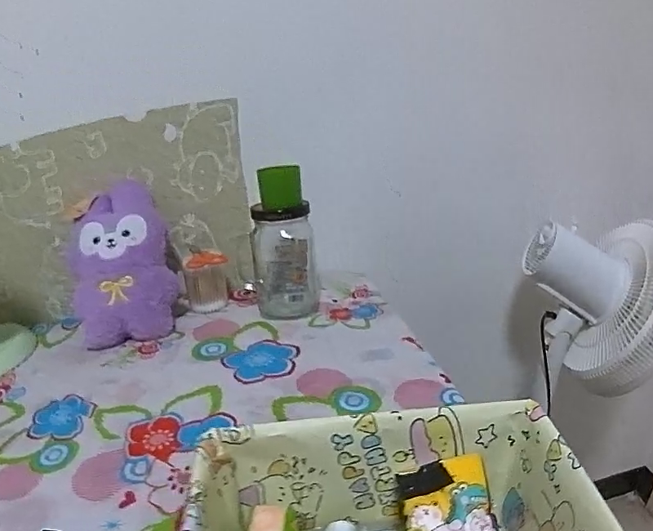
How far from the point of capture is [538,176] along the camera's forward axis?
80.7 centimetres

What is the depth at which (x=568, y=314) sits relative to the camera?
2.333 ft

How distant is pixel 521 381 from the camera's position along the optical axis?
0.93m

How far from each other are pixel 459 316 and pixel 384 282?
15.9cm

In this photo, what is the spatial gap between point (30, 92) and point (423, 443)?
2.221 ft

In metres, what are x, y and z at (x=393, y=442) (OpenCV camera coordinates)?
(0.038, 0.095, 0.263)

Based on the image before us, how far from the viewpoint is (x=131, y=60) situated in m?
0.63

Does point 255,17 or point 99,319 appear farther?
point 255,17

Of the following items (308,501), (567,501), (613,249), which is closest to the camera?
(567,501)

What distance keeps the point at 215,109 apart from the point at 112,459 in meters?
0.49

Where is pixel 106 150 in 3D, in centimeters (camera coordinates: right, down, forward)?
(-30.0, -17.7, 65.6)

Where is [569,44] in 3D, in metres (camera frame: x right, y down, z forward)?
(0.419, -0.408, 0.745)

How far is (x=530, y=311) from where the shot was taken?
0.88m

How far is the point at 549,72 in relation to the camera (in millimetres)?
755

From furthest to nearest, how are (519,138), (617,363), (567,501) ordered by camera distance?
(519,138)
(617,363)
(567,501)

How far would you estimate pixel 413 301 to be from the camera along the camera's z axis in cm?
82.6

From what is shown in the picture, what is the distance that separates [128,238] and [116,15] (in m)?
0.33

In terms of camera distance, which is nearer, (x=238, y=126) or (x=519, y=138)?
(x=238, y=126)

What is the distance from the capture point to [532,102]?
766 millimetres

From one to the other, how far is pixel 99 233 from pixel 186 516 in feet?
1.64

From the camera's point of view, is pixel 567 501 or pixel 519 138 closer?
pixel 567 501

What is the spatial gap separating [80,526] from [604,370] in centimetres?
68.6

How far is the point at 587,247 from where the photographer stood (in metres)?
0.68
